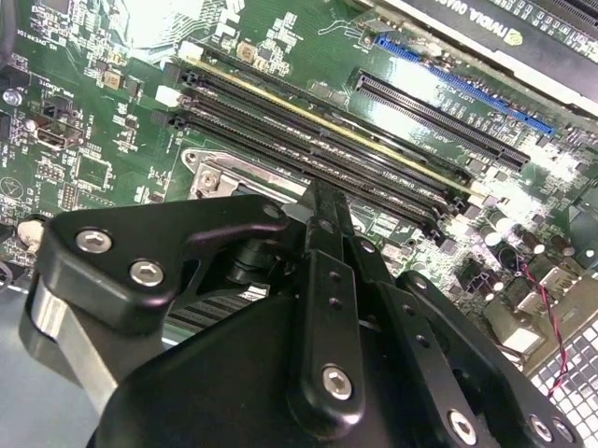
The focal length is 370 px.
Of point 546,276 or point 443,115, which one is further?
point 546,276

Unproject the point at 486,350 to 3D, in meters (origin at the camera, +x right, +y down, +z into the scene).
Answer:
(0.050, 0.034, 0.098)

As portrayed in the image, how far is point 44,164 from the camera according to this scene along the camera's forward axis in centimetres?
19.4

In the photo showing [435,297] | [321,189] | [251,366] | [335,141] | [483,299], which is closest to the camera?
[251,366]

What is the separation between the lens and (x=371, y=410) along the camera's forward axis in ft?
0.227

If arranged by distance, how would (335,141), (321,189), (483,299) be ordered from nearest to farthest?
1. (321,189)
2. (335,141)
3. (483,299)

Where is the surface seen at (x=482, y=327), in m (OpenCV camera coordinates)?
(0.110, 0.062, 0.218)

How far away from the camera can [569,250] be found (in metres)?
0.192

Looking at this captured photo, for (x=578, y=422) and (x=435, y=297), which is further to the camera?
(x=578, y=422)

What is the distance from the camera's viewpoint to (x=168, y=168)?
19.2 centimetres

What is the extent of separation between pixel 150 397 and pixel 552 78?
0.401 ft

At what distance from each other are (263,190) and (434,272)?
11.0 cm

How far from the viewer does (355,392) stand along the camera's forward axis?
0.063 metres

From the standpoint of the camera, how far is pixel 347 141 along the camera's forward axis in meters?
0.179

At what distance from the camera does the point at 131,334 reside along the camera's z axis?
0.225 feet

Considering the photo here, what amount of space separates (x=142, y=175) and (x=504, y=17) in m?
0.170

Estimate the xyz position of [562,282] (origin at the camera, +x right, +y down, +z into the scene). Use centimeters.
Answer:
(14.3, 3.2, 19.7)

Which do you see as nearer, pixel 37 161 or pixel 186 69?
pixel 186 69

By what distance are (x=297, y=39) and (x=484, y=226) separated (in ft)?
0.449

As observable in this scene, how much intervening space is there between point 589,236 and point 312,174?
14.8cm

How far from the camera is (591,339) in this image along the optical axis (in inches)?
7.03

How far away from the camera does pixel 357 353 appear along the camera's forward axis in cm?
7.2

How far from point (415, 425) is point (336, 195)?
9.9 centimetres
